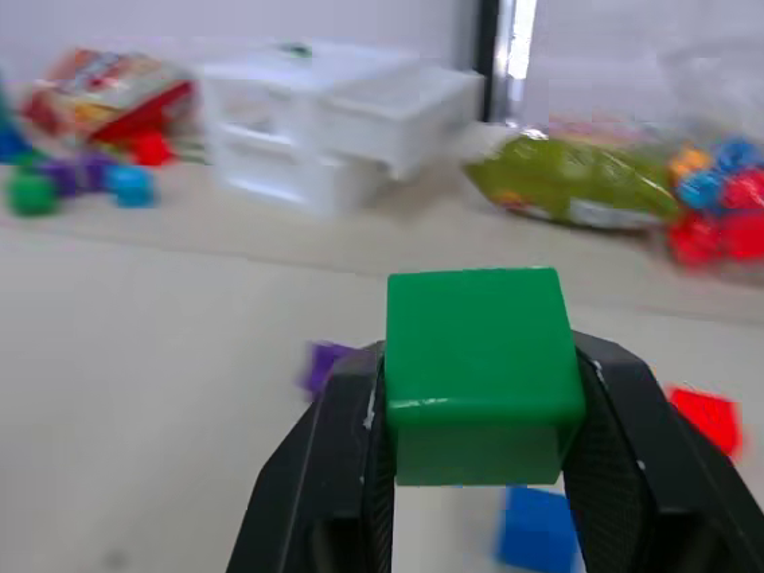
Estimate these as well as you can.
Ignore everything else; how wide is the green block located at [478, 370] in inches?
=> 1.1 in
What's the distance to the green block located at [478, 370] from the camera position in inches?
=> 3.1 in
